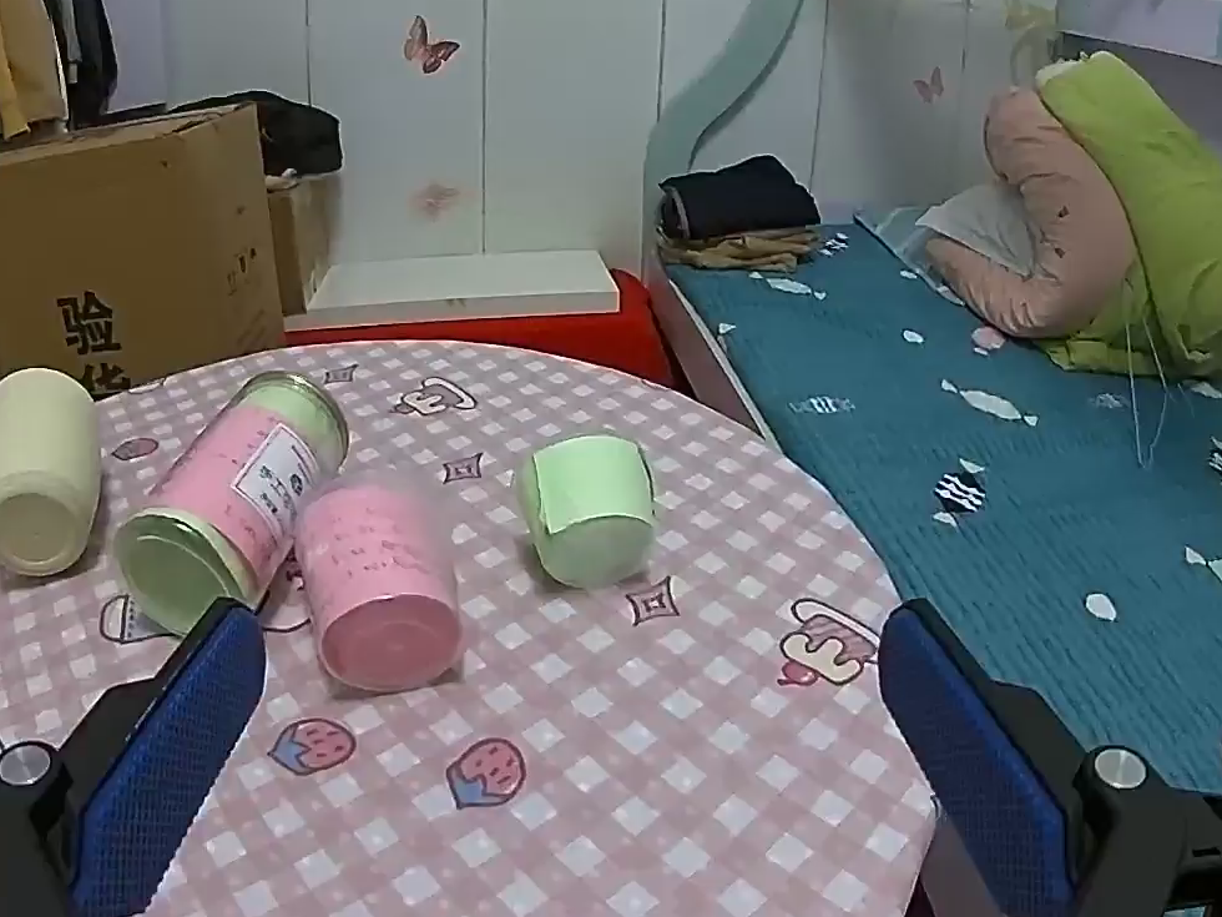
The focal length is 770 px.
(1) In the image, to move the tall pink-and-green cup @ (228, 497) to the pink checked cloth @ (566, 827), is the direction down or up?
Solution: down
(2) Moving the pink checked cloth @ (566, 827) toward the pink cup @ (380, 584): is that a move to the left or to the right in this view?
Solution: left
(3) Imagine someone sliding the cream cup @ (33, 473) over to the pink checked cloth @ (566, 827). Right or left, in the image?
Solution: right
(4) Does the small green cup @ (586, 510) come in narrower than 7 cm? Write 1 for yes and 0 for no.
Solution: 1
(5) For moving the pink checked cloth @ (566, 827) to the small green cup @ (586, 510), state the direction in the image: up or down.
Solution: up
